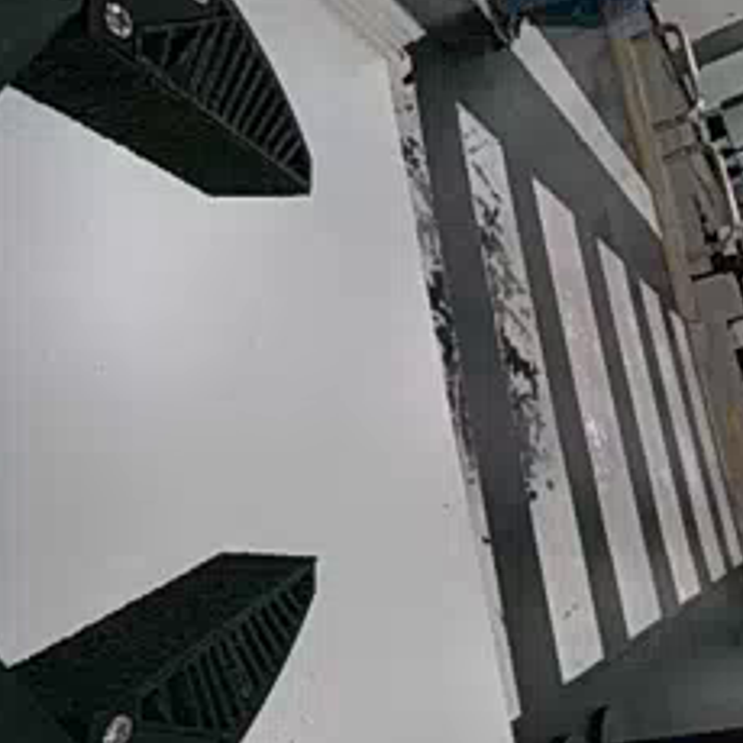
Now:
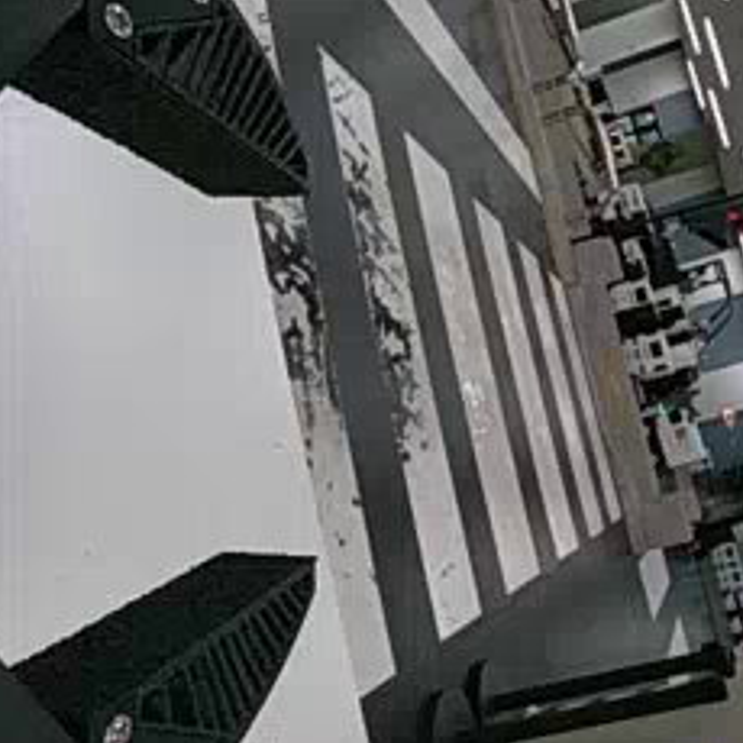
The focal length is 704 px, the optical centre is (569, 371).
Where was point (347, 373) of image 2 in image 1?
[477, 411]
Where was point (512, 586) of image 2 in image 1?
[633, 630]
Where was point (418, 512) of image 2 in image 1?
[544, 551]
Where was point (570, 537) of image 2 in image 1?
[691, 582]
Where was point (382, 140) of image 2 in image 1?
[512, 186]
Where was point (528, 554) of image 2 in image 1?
[649, 597]
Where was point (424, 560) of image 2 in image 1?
[549, 600]
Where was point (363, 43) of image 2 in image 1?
[496, 95]
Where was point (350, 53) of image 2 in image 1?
[484, 105]
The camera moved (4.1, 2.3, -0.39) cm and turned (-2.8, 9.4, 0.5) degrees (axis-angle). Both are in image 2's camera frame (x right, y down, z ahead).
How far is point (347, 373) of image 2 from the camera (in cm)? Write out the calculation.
In image 1: (477, 411)
Lens distortion: small
Without the rotation = (477, 411) rotated by (2.8, -9.4, -0.5) degrees = (356, 379)
Shift in x = 356 - 347 = 9 px, too small to triangulate
Depth by eye ≈ 223.1 cm
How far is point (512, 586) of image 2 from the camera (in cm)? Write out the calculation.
In image 1: (633, 630)
Lens distortion: small
Without the rotation = (633, 630) rotated by (2.8, -9.4, -0.5) degrees = (519, 591)
Shift in x = 519 - 512 = 7 px, too small to triangulate
Depth by eye ≈ 313.8 cm
